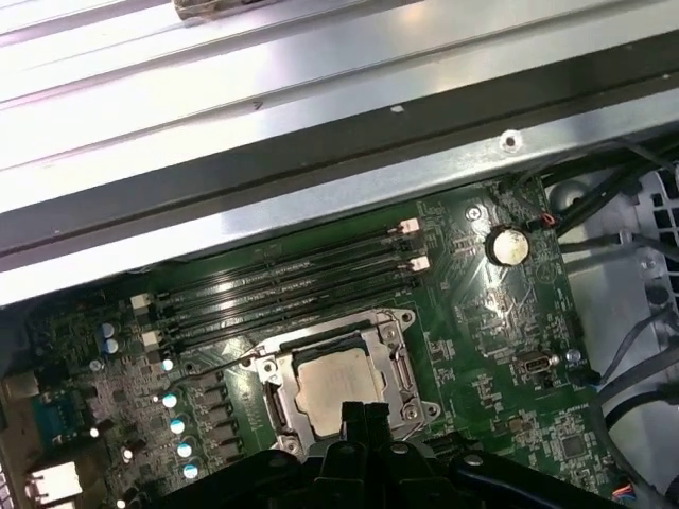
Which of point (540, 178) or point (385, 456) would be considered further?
point (540, 178)

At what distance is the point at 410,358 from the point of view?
24.0 cm

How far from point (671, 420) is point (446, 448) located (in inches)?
5.73

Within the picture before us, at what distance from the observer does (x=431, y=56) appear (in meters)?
0.260

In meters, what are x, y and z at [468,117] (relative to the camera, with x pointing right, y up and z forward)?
(0.028, 0.030, 0.088)

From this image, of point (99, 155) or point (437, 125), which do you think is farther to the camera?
point (99, 155)

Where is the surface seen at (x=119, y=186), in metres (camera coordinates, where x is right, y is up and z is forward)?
(-0.045, 0.015, 0.087)

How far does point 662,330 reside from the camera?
259 millimetres

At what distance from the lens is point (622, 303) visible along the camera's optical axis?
25.7cm

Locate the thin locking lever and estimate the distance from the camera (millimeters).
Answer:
(213, 366), 237 millimeters

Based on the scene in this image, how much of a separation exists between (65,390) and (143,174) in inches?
8.23

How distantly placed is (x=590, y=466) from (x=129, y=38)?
14.91 inches

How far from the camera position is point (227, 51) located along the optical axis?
26.0 cm

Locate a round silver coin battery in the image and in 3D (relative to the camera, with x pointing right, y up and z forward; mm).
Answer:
(508, 247), at (96, 7, 234)

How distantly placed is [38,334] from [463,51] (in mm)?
301

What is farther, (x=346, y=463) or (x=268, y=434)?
(x=268, y=434)

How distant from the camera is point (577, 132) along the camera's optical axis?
0.090 meters

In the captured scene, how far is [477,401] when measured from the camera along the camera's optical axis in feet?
0.793

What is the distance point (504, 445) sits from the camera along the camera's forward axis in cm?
24.2
